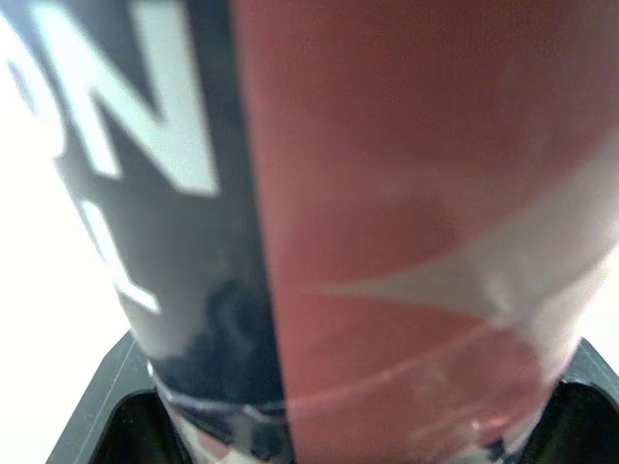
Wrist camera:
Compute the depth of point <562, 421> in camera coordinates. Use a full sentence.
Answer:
The depth at point <562, 421> is 2.5 inches.
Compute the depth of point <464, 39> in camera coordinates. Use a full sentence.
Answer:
The depth at point <464, 39> is 1.4 inches.
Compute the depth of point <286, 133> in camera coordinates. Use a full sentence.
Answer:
The depth at point <286, 133> is 1.6 inches.
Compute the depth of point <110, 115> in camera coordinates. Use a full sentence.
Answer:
The depth at point <110, 115> is 1.7 inches.
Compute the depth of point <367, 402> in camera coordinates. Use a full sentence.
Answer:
The depth at point <367, 402> is 2.2 inches.
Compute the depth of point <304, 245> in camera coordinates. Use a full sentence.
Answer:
The depth at point <304, 245> is 1.8 inches.
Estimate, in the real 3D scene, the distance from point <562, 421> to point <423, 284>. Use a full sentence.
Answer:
Point <562, 421> and point <423, 284> sit about 1.6 inches from each other.
